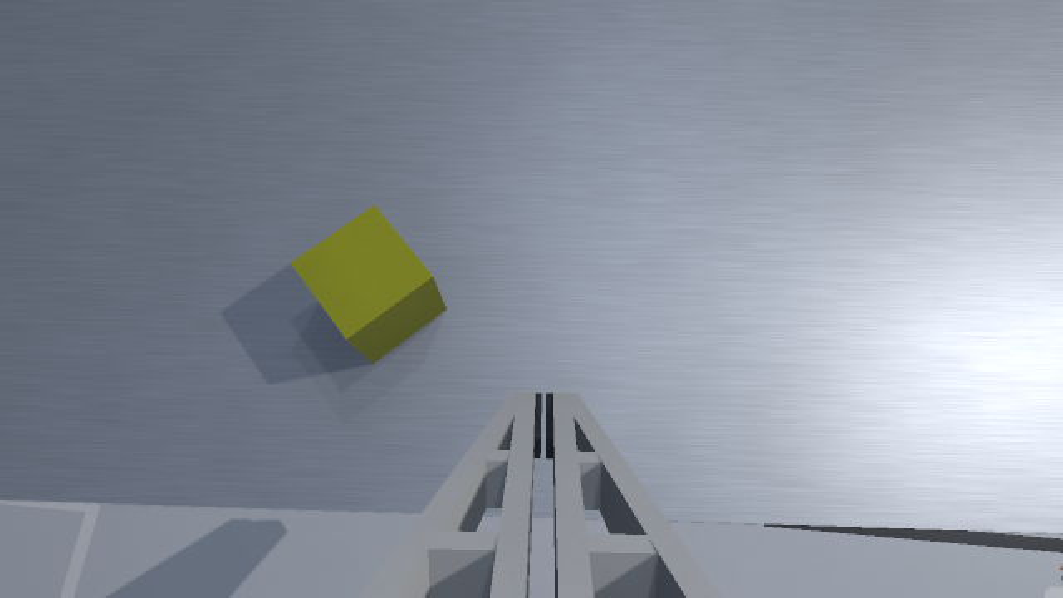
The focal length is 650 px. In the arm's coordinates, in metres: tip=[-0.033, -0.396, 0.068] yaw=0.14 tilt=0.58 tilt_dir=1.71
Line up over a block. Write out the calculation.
Block: pixel (371, 284)
Spot straight below the gripper: (543, 447)
Offset right in the image ≈ -0.050 m
Offset up in the image ≈ 0.040 m
Image right, in the arm's axes = (cos(yaw), sin(yaw)) = (cos(0.14), sin(0.14)) = (0.990, 0.140)
Image up, in the arm's axes = (-sin(yaw), cos(yaw)) = (-0.140, 0.990)
Move = offset right × image right + offset up × image up = -0.050 × (0.990, 0.140) + 0.040 × (-0.140, 0.990) = (-0.055, 0.033) m
Target = tip + move = (-0.033, -0.396) + (-0.055, 0.033) = (-0.088, -0.363) m
Distance to move = √((-0.055)² + 0.033²) = 0.064 m
Lined up to begin with (within 0.02 m)? 0.064 ≥ 0.02, so no
